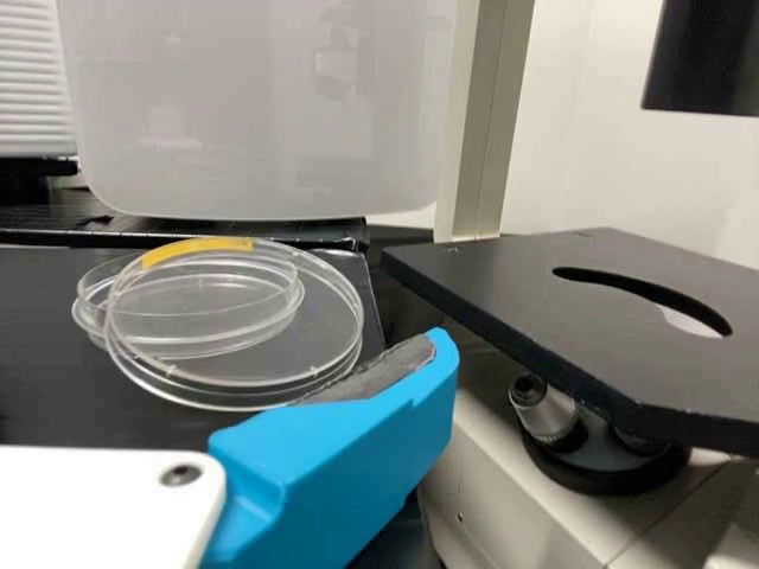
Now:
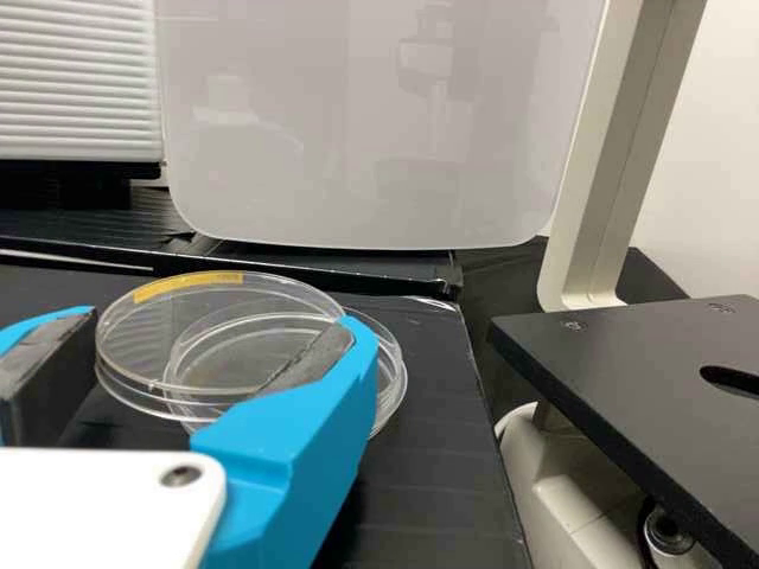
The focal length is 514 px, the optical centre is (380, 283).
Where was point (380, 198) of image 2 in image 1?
[289, 170]
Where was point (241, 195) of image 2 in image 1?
[153, 171]
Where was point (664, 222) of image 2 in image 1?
[574, 208]
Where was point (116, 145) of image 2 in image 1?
[29, 141]
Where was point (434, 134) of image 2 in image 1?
[333, 107]
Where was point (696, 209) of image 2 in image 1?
[599, 193]
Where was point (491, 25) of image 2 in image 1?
out of view
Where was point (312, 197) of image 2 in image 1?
[223, 171]
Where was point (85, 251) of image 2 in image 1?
[0, 236]
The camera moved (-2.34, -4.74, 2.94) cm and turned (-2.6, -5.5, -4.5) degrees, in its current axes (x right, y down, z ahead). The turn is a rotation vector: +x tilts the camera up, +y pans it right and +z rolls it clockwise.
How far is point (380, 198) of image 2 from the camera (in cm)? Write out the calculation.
Same point in image 1: (289, 170)
Lens distortion: small
With the camera's turn undone = (289, 170) rotated by (2.6, 5.5, 4.5) degrees = (348, 142)
Shift in y = 142 − 198 = -56 px
Pixels from centre = 142 − 283 = -141 px
Depth = (focal length × move down − pixels from centre × move ahead) / shift = (514 × (-4.74) − (-141) × 2.94) / (-56) = (-2436.36 − (-414.54)) / (-56) = -2021.82 / (-56) = 36.1 cm
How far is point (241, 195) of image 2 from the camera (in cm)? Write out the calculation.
Same point in image 1: (153, 171)
Lens distortion: small
With the camera's turn undone = (153, 171) rotated by (2.6, 5.5, 4.5) degrees = (217, 136)
Shift in y = 136 − 195 = -59 px
Pixels from centre = 136 − 283 = -147 px
Depth = (focal length × move down − pixels from centre × move ahead) / shift = (514 × (-4.74) − (-147) × 2.94) / (-59) = (-2436.36 − (-432.18)) / (-59) = -2004.18 / (-59) = 34.0 cm
